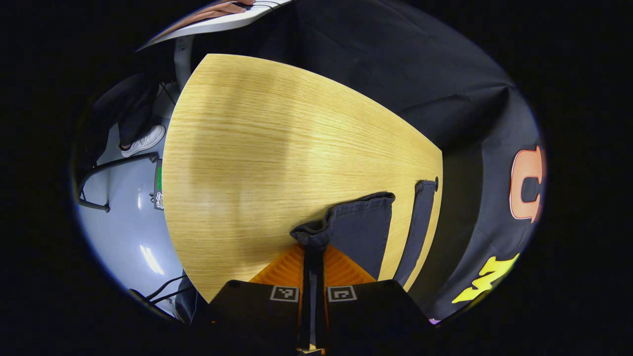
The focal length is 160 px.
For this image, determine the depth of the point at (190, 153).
It's 8.0 centimeters away.
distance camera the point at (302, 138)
Roughly 13.2 centimeters from the viewpoint.
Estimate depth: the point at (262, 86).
Around 10.7 centimeters.
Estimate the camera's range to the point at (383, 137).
It's roughly 20.6 centimeters from the lens.
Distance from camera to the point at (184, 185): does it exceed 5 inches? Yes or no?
no
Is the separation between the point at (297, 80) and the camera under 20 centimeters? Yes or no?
yes
